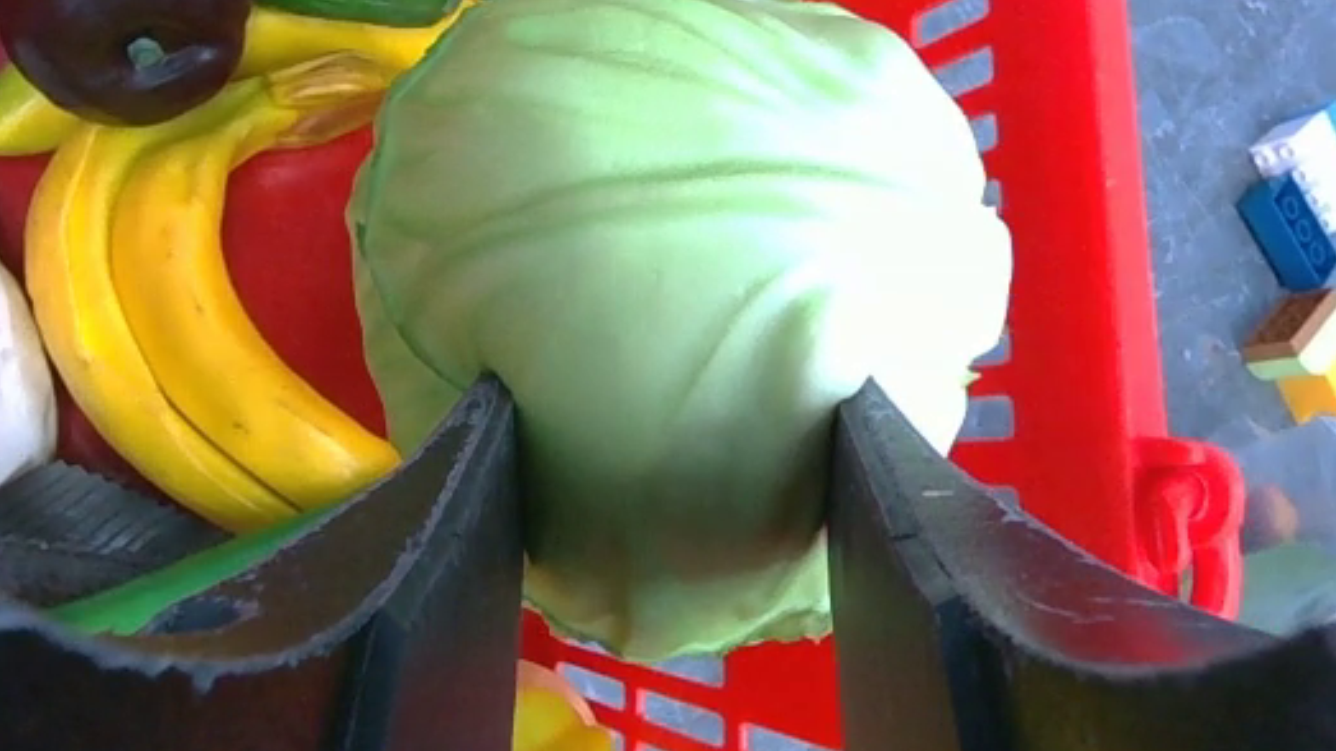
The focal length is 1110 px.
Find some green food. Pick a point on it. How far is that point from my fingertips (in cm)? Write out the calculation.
Where the fingertips would meet: pixel (680, 394), depth ≈ 14.9 cm
Green food: pixel (680, 233), depth ≈ 12.6 cm
Forward = object depth - fingertip depth = 12.6 - 14.9 = -2.3 cm
Right of the fingertips ≈ 0.0 cm
Down from the fingertips ≈ -2.1 cm
Straight-line distance = √(forward² + right² + down²) = √((-2.3)² + 0.0² + (-2.1)²) = 3.1 cm
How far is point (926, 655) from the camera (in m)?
0.077
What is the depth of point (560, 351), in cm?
12.7
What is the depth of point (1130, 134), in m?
0.229
